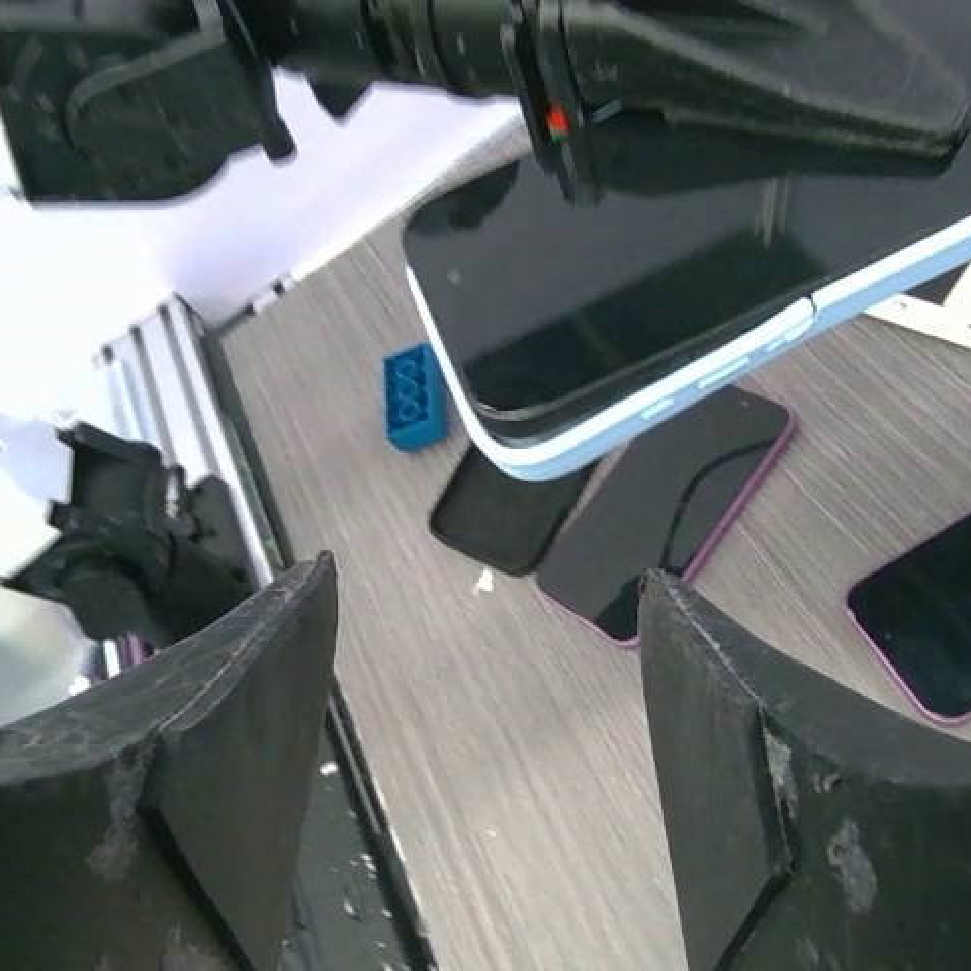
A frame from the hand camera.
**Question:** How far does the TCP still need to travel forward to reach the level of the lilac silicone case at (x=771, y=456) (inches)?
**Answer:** 8.1 in more.

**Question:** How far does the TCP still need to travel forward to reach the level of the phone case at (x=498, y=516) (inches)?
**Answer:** 8.4 in more.

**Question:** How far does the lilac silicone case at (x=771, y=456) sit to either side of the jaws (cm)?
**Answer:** Maybe 13.7 cm to the right.

